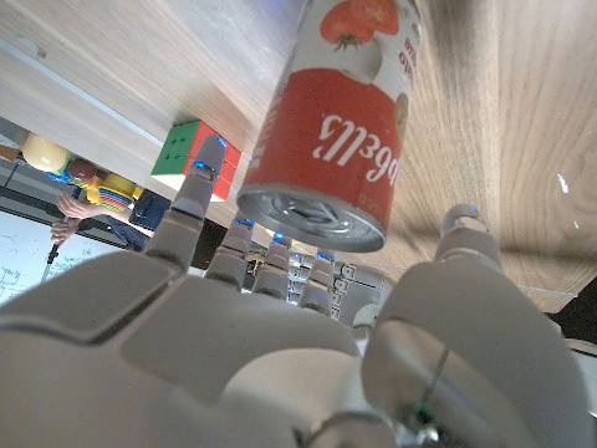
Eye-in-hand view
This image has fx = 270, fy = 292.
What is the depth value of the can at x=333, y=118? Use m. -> 0.098 metres
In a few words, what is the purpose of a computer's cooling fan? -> To prevent overheating
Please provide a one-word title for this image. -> Reaching
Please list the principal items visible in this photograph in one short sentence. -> A Campbell's can, a puzzle cube, a robotic hand, a wooden surface and a person's hands are visible.
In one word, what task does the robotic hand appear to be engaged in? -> Grasping
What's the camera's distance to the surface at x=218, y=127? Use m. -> 0.283 metres
